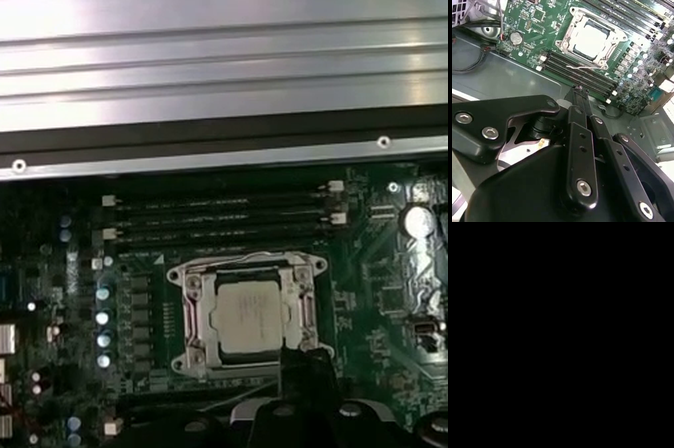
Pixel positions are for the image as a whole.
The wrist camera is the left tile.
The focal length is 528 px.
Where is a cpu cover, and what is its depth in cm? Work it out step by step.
Pixel: (192, 315)
Opposite edges: (183, 318), (315, 311)
Size in the image = √((315 − 183)² + (318 − 311)²) = 132 px
Physical size ≈ 8.3 cm
Distance = focal length × physical size ÷ size in the image = 528 × 8.3 ÷ 132 = 33.2 cm
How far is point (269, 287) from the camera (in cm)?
33.1
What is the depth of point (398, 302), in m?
0.341
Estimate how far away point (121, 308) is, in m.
0.333
